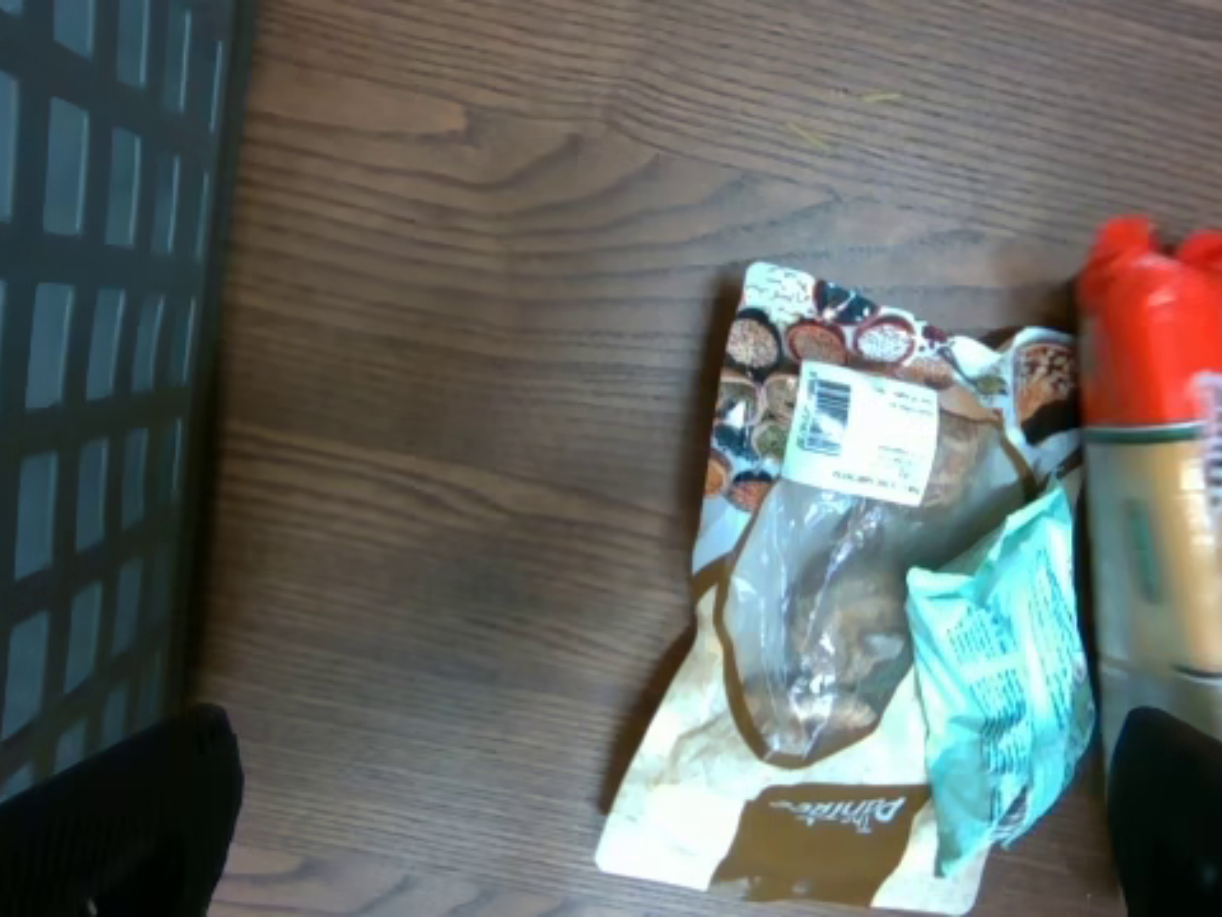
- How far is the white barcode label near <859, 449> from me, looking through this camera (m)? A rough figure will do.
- That's 0.27 m.
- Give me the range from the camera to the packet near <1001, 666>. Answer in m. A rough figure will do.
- I'd say 0.27 m.
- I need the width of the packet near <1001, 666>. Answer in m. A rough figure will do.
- Probably around 0.06 m.
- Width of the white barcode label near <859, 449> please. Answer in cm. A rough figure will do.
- That'd be about 5 cm.
